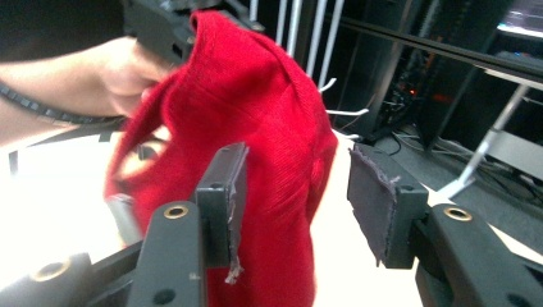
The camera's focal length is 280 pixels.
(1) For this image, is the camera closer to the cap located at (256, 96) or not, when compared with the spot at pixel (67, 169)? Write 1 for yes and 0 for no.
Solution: 1
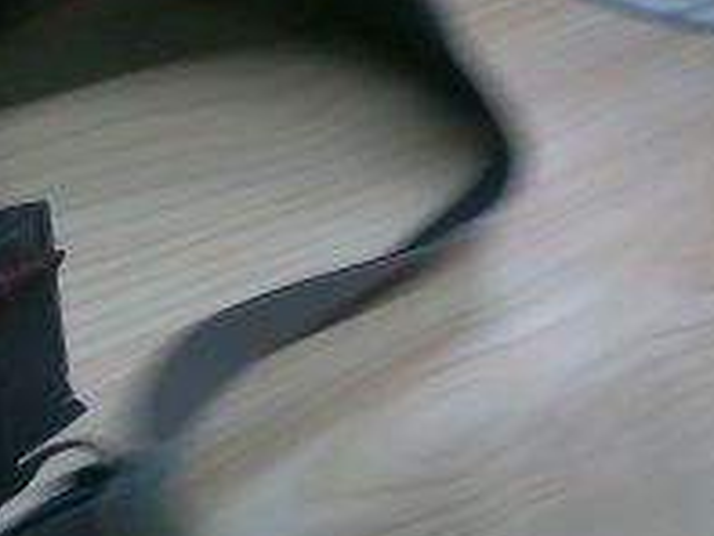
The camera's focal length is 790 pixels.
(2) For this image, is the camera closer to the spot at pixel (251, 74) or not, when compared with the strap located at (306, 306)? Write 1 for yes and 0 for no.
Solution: 0
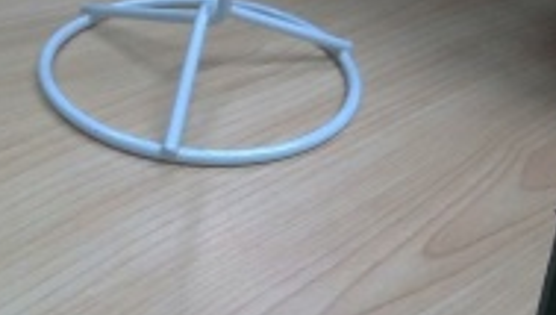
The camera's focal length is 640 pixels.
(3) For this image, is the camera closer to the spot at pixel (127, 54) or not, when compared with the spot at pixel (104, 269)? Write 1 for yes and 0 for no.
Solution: 0
